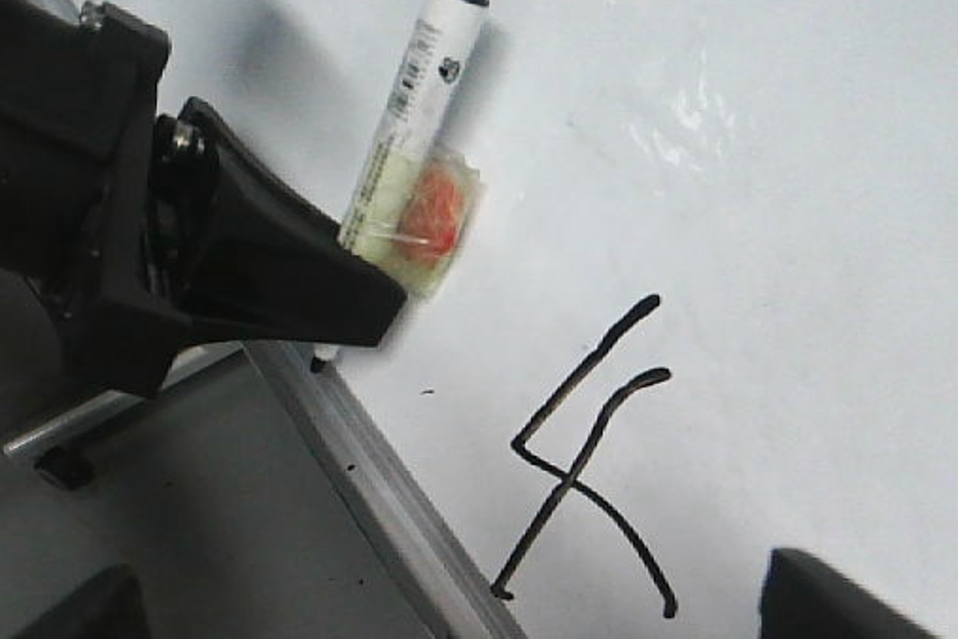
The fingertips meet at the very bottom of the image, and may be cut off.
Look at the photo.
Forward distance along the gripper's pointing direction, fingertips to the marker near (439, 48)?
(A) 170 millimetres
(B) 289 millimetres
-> A
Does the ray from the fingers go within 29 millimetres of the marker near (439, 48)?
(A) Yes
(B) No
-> B
